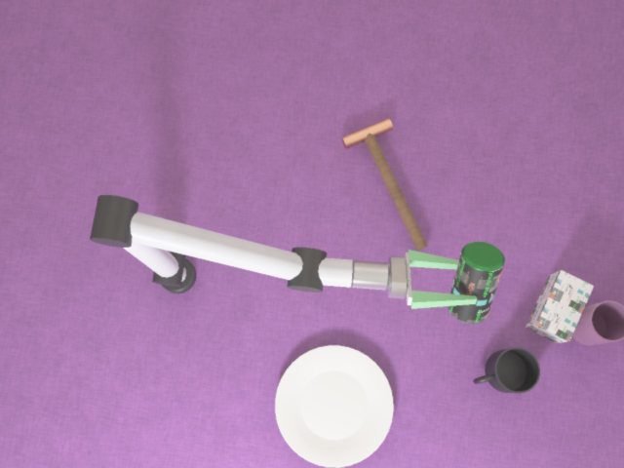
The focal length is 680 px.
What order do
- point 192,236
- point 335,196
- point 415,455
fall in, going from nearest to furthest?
point 192,236 < point 415,455 < point 335,196

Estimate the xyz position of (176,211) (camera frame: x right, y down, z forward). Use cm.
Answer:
(-28.7, -4.9, 145.2)

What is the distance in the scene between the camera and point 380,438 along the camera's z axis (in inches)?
52.24

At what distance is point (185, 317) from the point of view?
1.402 metres

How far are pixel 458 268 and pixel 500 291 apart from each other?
0.403m

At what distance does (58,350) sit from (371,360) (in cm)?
63.6

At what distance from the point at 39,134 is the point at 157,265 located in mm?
527

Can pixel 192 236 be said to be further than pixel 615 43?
No

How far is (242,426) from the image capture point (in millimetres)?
1354

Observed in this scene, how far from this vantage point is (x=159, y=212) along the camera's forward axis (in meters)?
1.452

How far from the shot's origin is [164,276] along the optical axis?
1288mm

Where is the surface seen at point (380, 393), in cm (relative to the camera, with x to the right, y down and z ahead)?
(13.6, 31.5, 135.2)

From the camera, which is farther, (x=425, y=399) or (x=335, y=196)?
(x=335, y=196)

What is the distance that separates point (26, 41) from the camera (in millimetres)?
1541

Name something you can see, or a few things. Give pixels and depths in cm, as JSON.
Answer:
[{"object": "hammer", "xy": [387, 175], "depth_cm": 143.9}, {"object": "mug", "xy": [511, 370], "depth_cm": 137.0}]

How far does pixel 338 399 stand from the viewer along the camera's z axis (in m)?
1.360

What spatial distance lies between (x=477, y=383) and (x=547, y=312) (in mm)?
194

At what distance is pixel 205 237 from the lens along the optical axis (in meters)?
0.984
